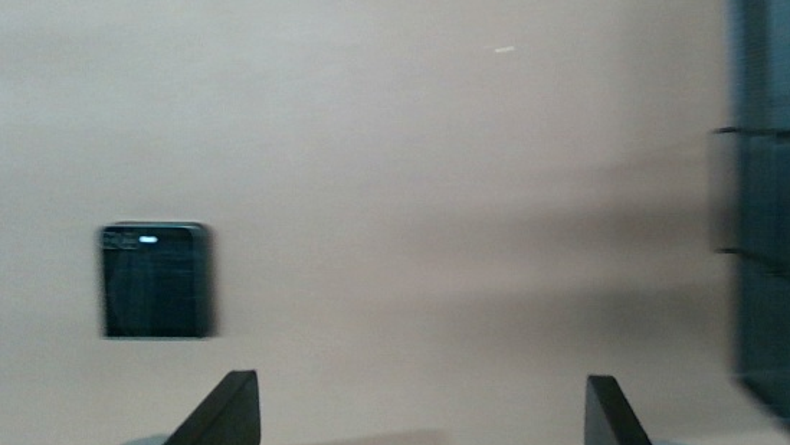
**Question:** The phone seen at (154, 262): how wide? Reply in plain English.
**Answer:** Just about 7.7 centimetres.

